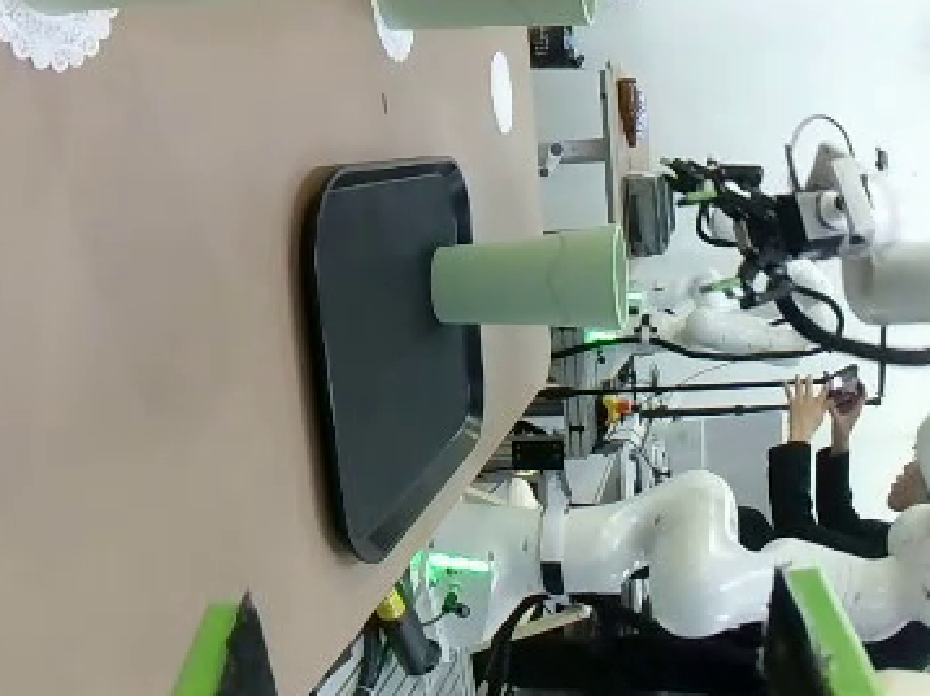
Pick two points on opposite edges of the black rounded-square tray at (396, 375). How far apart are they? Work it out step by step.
True size ≈ 26.5 cm
Edge pixels: (379, 165), (408, 525)
Size in the image = sqrt((408 - 379)^2 + (525 - 165)^2) = 361 px
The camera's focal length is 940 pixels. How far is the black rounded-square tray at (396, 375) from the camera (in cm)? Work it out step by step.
Depth = focal length * true size / size in the image = 940 * 26.5 / 361 = 69.0 cm
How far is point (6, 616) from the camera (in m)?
0.29
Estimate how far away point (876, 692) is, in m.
0.10
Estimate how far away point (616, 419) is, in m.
2.81
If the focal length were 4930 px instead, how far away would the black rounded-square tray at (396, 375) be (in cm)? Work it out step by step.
Depth = focal length * true size / size in the image = 4930 * 26.5 / 361 = 361.9 cm
